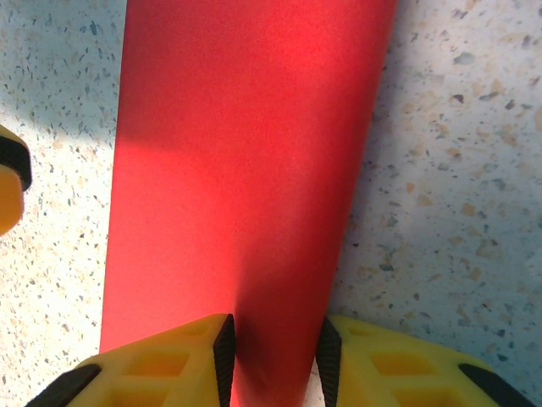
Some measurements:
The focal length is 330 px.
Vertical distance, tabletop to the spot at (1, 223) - 43 mm
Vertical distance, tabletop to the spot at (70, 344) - 0 mm
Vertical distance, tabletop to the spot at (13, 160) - 32 mm
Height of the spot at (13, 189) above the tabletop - 41 mm
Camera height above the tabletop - 85 mm
